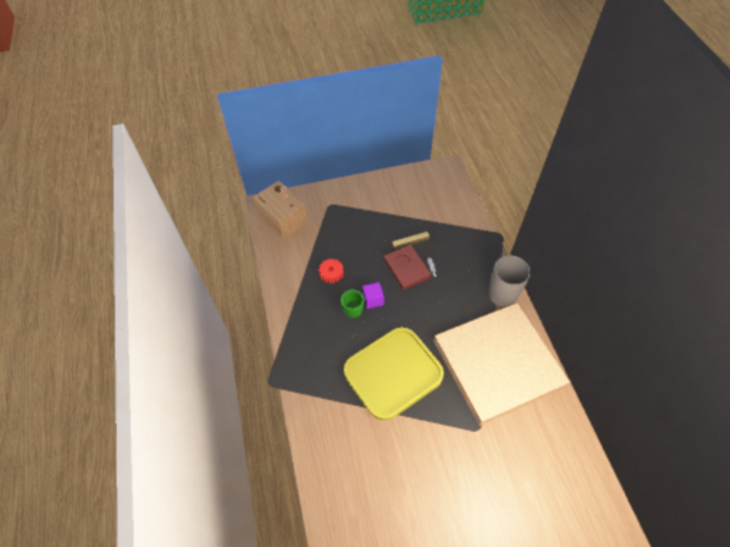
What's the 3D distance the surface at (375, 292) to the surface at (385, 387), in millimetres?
199 mm
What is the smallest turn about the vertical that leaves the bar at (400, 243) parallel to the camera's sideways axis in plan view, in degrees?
19 deg
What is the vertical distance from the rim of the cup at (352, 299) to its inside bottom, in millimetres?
38 mm
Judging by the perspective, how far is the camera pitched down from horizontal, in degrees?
57 deg
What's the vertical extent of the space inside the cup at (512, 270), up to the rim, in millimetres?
94 mm
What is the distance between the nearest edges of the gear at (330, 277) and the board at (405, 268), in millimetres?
96 mm
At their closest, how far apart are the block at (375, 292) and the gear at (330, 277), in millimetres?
64 mm
